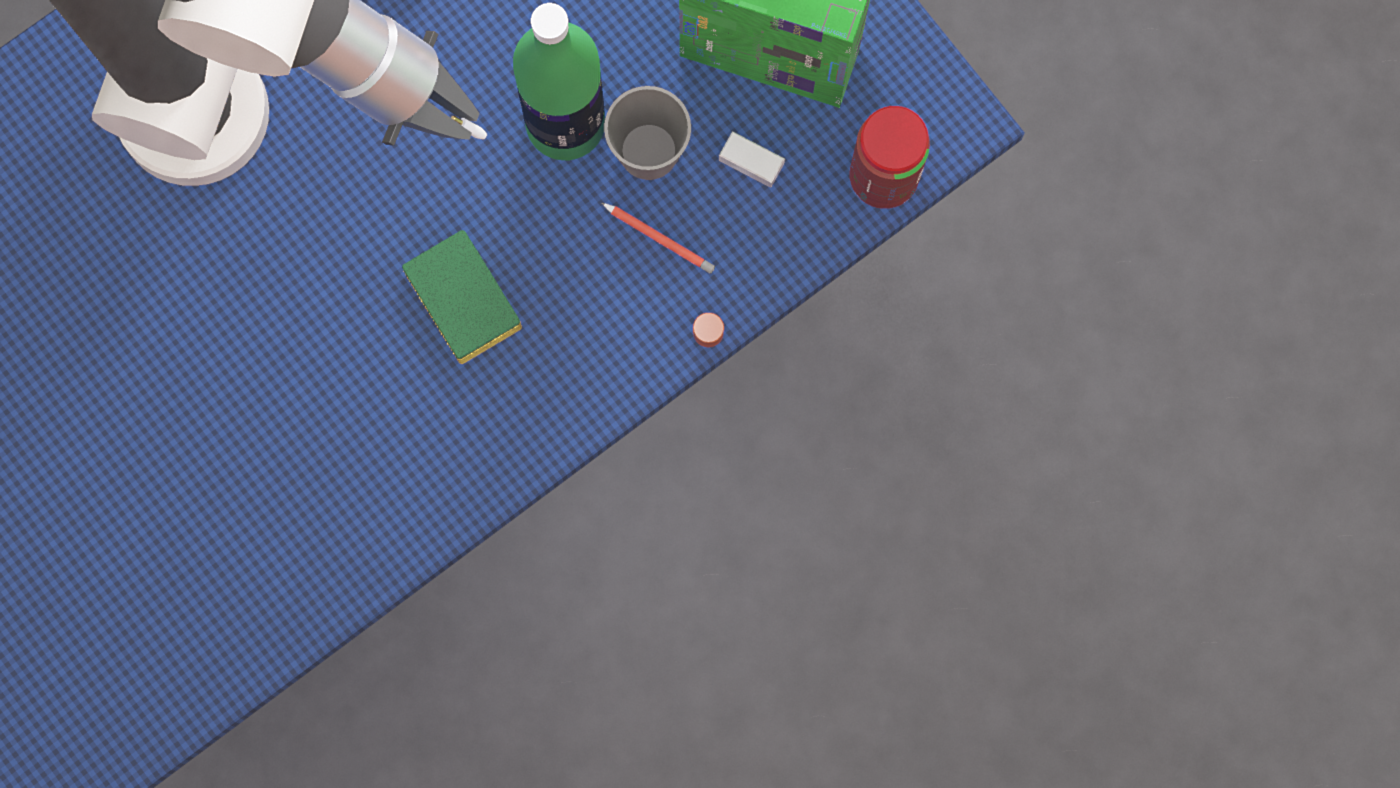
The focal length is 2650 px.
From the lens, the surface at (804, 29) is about 232 cm away.
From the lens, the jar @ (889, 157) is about 236 cm away.
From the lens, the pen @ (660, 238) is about 248 cm away.
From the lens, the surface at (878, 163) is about 236 cm away.
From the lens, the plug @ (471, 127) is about 224 cm away.
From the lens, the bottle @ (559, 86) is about 230 cm away.
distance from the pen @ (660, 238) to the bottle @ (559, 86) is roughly 23 cm
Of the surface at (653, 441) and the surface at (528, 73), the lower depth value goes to the surface at (528, 73).
